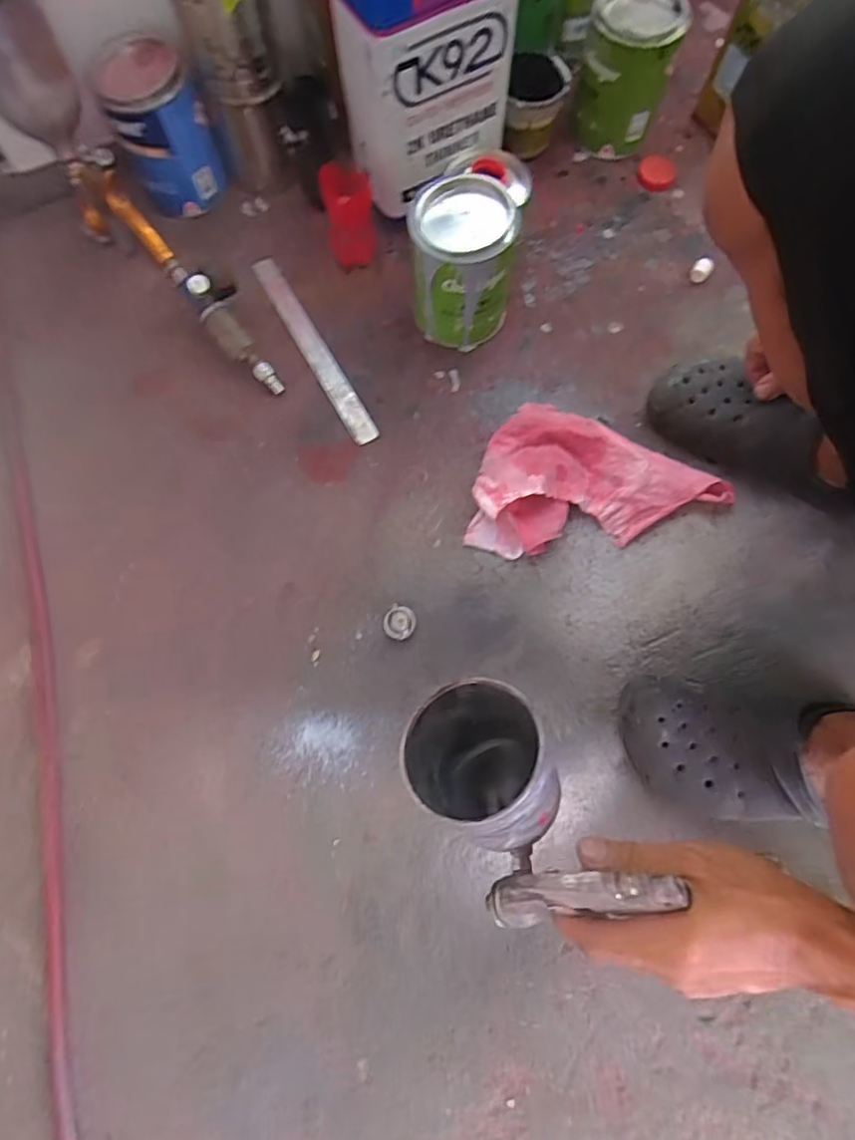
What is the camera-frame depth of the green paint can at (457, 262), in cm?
61.8
